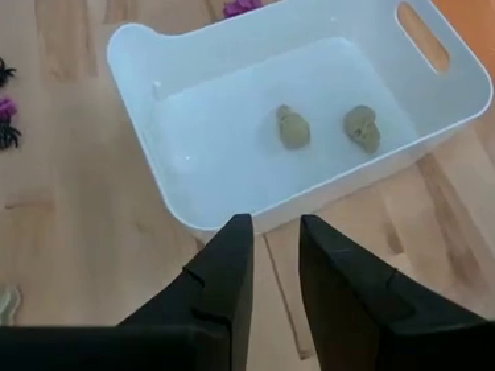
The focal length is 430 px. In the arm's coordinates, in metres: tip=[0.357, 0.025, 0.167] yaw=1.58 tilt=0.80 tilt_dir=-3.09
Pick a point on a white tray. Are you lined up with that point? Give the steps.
White tray: pixel (209, 201)
Spot straight below the gripper: (271, 315)
Error right in the image ≈ -0.040 m
Error up in the image ≈ 0.072 m
Image right, in the arm's axes = (cos(yaw), sin(yaw)) = (cos(1.58), sin(1.58)) = (-0.009, 1.000)
Image up, in the arm's axes = (-sin(yaw), cos(yaw)) = (-1.000, -0.009)
Move = error right × image right + error up × image up = -0.040 × (-0.009, 1.000) + 0.072 × (-1.000, -0.009) = (-0.072, -0.041) m
Goal = tip + move = (0.357, 0.025) + (-0.072, -0.041) = (0.285, -0.016) m
Length of the move = √((-0.072)² + (-0.041)²) = 0.083 m
Lined up (within 0.02 m)? 0.083 ≥ 0.02, so no
